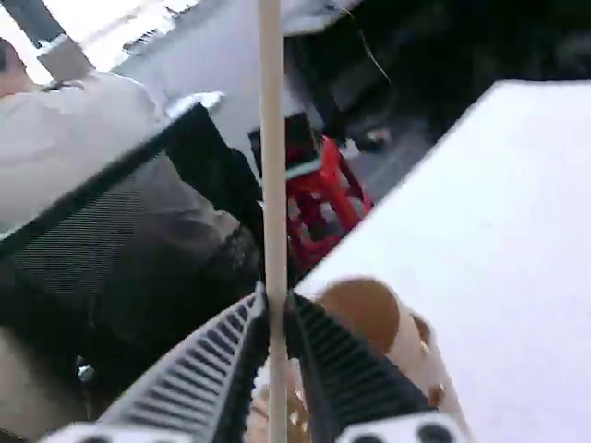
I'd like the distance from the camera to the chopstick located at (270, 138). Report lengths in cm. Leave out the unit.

12.0

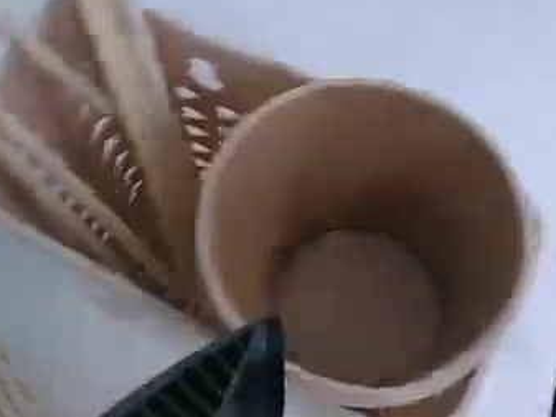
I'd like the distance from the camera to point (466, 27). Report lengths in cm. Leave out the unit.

36.8

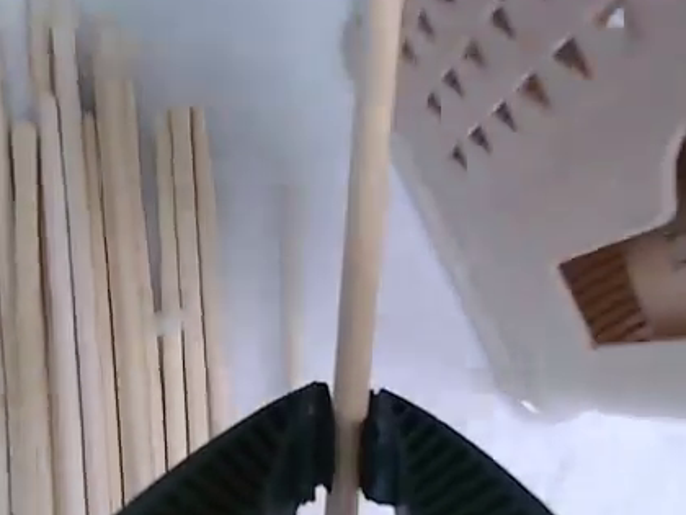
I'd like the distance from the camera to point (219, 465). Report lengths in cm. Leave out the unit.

10.8

